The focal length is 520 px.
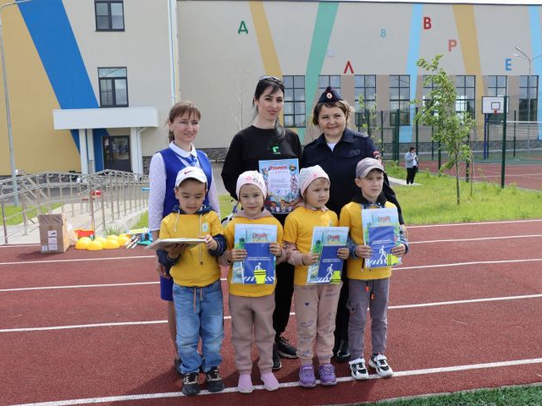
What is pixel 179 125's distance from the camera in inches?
149

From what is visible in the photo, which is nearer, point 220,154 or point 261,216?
point 261,216

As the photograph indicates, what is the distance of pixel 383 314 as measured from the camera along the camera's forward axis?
12.9 ft

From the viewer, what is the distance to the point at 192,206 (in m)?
3.67

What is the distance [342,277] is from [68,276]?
5.01 m

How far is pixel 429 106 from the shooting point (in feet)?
43.8

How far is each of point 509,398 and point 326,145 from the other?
7.30 feet

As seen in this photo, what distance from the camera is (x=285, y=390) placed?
3.78 metres

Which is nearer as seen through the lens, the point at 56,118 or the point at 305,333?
the point at 305,333

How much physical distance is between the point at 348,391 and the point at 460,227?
7362mm

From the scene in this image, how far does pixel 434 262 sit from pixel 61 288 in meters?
5.25

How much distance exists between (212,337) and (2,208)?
840cm

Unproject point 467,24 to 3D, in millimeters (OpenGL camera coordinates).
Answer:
(13971, 12646, -36290)

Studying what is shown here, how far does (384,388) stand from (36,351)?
10.2 ft

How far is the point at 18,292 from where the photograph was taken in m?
6.85

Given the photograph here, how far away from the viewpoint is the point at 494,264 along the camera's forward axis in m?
7.28

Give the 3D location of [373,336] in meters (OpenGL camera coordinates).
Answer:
(0.80, -1.04, -4.02)

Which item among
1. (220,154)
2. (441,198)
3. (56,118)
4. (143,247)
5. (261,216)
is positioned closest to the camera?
(261,216)

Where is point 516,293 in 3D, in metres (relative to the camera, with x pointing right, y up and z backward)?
(2.83, -1.05, -5.90)

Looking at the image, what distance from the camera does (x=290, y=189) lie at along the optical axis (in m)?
3.91

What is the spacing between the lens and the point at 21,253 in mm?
9387

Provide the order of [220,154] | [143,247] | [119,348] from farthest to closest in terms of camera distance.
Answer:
[220,154] > [143,247] > [119,348]
